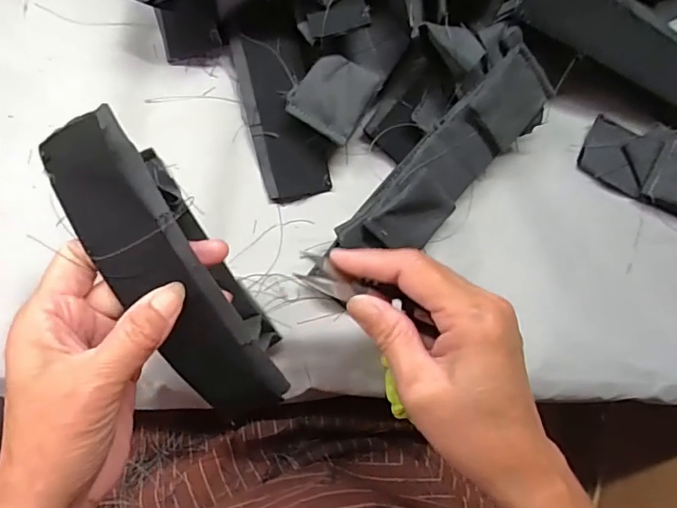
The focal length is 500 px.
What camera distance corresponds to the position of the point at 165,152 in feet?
1.075

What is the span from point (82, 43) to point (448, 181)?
10.44 inches

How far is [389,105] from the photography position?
352mm

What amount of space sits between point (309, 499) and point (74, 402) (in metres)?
0.178

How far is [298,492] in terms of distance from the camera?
33.0 centimetres

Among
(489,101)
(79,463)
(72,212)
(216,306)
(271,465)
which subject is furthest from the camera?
(271,465)

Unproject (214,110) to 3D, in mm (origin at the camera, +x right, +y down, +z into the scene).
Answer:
(-85, -98, 342)

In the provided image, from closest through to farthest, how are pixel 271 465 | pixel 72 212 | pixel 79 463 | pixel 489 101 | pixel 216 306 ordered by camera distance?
pixel 79 463
pixel 72 212
pixel 216 306
pixel 489 101
pixel 271 465

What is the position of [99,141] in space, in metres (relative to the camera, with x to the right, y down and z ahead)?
(-0.104, -0.049, 0.213)

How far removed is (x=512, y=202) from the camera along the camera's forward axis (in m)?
0.370

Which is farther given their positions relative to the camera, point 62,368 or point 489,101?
point 489,101

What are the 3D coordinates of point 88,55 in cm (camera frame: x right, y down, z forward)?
(-17.1, -13.6, 33.6)

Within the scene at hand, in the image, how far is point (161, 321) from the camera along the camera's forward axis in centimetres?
22.2

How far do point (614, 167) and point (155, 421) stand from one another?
38.2cm

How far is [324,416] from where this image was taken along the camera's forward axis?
0.366 m

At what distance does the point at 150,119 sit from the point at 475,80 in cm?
21.6

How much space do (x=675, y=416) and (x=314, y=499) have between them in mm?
370

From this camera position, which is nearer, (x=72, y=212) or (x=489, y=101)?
(x=72, y=212)

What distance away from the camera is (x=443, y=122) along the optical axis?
0.333m

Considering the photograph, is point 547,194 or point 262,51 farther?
point 547,194

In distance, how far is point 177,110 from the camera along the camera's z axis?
1.114 ft

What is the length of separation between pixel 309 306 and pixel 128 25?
23.0cm

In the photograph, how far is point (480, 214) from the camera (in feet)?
1.198
